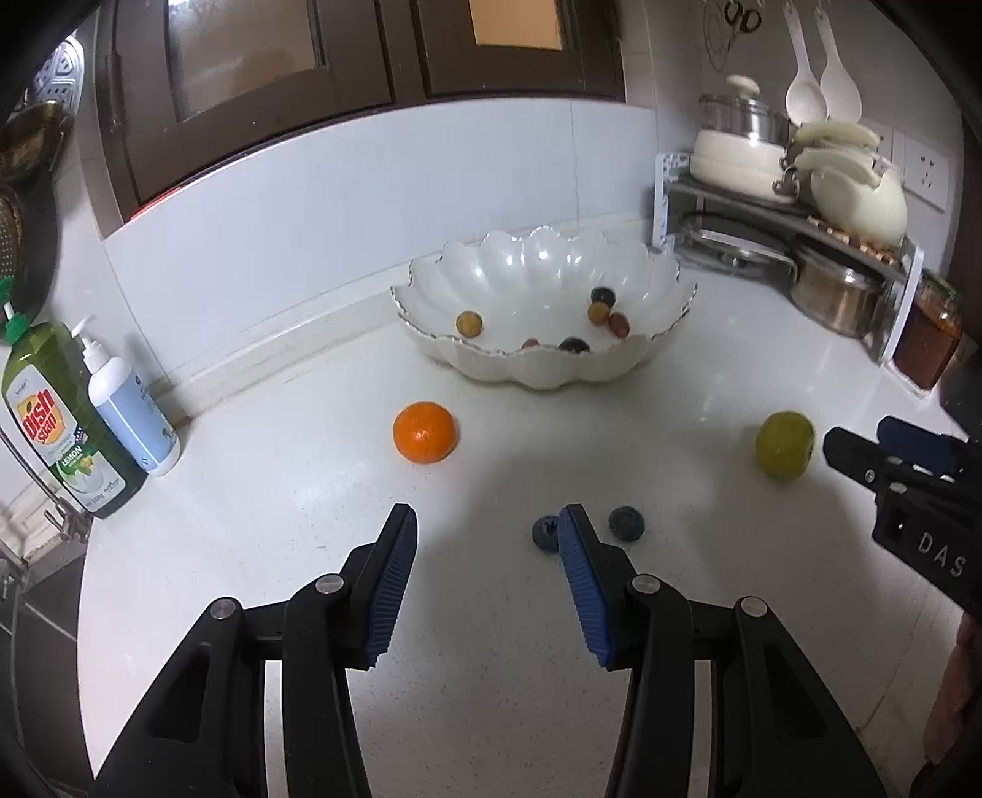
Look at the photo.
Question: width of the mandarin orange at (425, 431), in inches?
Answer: 1.8 in

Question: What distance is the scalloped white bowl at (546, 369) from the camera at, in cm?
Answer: The camera is 25.2 cm from the scalloped white bowl at (546, 369).

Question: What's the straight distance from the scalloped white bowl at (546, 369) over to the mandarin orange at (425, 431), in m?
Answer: 0.092 m or so.

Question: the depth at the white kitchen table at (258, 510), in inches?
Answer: Looks like 9.9 in.

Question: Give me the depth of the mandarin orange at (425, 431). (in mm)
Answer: I'd estimate 251 mm.

